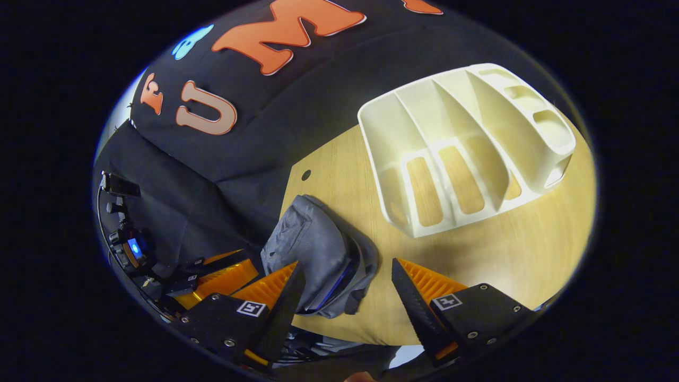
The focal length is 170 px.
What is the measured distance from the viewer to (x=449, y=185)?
0.28m

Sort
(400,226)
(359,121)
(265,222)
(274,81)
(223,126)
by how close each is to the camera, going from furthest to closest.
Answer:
(265,222) > (223,126) > (274,81) > (359,121) > (400,226)

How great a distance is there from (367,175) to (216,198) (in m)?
0.87

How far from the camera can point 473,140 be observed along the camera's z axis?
0.27 metres

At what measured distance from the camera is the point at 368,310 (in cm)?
26.0

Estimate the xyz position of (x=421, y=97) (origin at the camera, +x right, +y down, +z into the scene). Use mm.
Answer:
(145, -198, 232)

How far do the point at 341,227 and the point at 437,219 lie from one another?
20.2 centimetres

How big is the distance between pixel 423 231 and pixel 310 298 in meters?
0.28

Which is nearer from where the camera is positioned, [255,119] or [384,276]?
[384,276]

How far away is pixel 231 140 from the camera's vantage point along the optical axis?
59.8cm

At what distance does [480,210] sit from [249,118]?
736 mm

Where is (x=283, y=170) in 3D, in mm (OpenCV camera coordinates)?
(-313, -152, 881)

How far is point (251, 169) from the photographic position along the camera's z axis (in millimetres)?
827

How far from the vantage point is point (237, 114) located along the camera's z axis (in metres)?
0.47

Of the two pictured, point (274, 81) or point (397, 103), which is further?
point (274, 81)

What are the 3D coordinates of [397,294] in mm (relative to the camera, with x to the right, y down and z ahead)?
(102, 204, 247)

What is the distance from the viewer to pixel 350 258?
29.5cm

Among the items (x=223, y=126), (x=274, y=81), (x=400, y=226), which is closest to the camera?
(x=400, y=226)

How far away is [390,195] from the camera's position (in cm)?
24.3

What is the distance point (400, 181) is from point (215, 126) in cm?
71.0

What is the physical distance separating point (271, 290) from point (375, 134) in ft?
1.02

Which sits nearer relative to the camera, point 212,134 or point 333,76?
point 333,76

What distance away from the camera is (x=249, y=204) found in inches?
38.16
